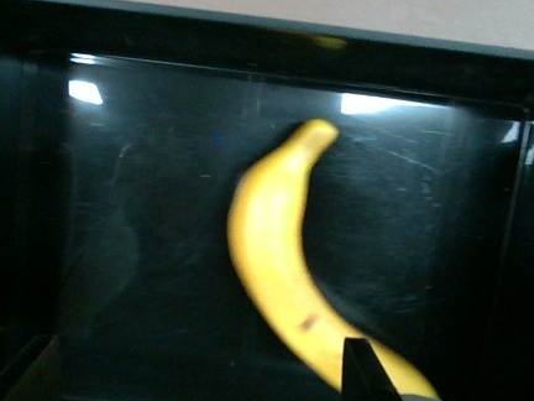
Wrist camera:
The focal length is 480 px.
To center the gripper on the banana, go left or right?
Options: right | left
right
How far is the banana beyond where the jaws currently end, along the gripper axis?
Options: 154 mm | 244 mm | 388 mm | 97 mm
97 mm
